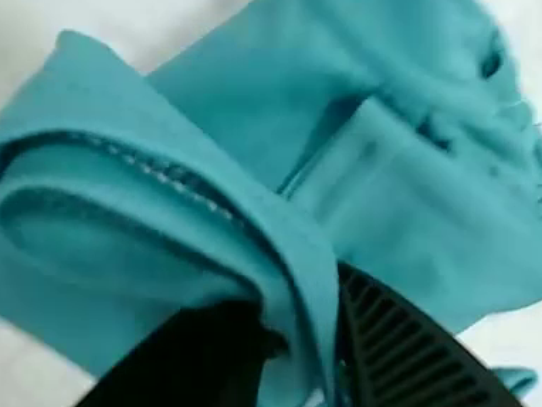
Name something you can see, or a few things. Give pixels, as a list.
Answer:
- teal shirt (354, 170)

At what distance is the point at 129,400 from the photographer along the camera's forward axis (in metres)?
0.093

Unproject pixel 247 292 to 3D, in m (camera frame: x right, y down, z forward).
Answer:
(-0.004, 0.017, 0.127)

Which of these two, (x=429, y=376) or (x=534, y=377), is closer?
(x=429, y=376)

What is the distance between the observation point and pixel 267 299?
0.406 feet

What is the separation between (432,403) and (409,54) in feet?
0.300

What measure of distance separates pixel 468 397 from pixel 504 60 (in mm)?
101

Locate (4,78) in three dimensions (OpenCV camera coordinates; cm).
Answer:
(-7.9, -3.8, 20.0)

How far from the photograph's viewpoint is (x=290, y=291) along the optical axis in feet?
0.413

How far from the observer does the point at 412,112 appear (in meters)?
0.160

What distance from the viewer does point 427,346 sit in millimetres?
103

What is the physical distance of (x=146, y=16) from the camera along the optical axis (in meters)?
0.187

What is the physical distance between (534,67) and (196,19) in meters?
0.098

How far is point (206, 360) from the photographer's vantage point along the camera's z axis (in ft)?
0.335

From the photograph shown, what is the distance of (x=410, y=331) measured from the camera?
108mm

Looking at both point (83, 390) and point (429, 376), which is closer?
point (429, 376)
